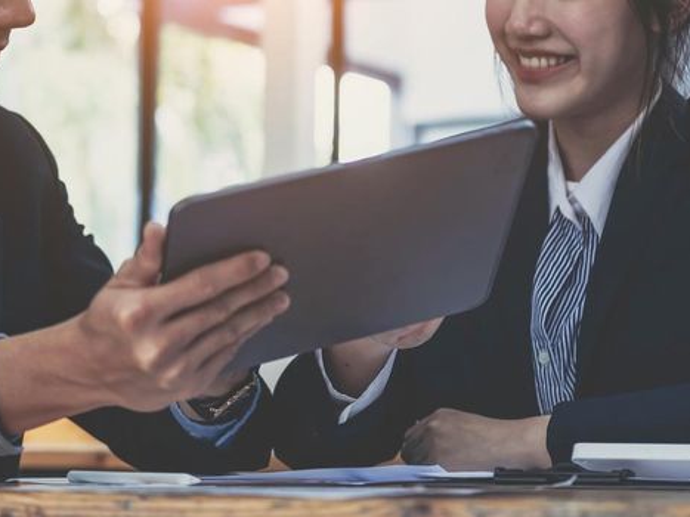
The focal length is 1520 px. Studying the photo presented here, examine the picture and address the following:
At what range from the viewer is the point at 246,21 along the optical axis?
22.9 feet

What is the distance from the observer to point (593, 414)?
1.55 metres

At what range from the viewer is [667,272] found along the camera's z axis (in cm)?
170

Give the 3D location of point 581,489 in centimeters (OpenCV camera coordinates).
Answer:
(17, 16, 106)

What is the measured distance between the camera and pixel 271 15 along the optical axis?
555cm

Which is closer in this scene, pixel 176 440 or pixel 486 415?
pixel 176 440

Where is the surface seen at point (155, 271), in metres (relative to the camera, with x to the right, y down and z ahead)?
(-0.12, 0.01, 0.98)

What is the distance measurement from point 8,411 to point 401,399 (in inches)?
26.1

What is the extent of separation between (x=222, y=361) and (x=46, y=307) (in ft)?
2.29

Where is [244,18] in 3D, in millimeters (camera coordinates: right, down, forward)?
(-464, -1108, 7001)

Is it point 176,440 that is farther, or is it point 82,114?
point 82,114

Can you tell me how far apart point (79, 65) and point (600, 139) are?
16.7ft

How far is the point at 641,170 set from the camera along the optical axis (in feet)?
5.75

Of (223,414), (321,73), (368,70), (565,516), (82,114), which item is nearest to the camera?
(565,516)

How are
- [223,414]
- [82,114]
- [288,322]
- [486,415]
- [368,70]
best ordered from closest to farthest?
[288,322] → [223,414] → [486,415] → [82,114] → [368,70]

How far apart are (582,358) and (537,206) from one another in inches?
8.7

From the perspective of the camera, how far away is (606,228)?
1729 mm

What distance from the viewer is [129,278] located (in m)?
1.00

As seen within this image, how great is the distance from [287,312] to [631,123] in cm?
84

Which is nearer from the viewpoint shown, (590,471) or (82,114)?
(590,471)

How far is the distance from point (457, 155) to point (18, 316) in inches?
29.4

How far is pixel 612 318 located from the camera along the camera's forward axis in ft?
5.56

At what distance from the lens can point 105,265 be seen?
69.1 inches
